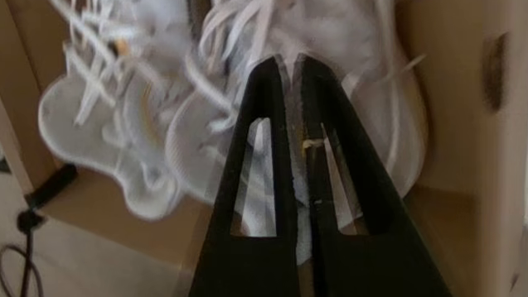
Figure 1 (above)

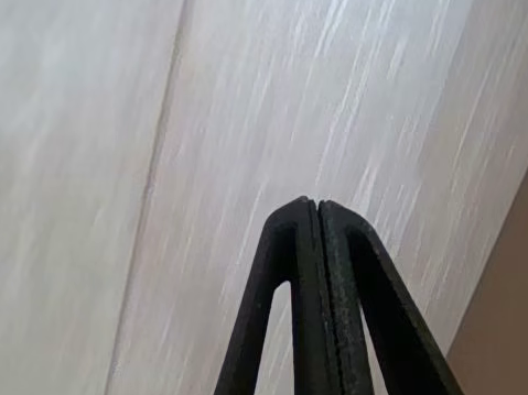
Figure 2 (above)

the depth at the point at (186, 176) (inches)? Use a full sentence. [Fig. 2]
The point at (186, 176) sits 10.0 in from the camera.
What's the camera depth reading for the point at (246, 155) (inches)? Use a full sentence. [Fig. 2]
Looking through the camera, the point at (246, 155) is about 10.1 in away.
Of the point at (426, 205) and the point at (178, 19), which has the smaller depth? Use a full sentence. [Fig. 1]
In the depth comparison of the point at (426, 205) and the point at (178, 19), the closer one is the point at (178, 19).
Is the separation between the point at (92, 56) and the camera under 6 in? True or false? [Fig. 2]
false
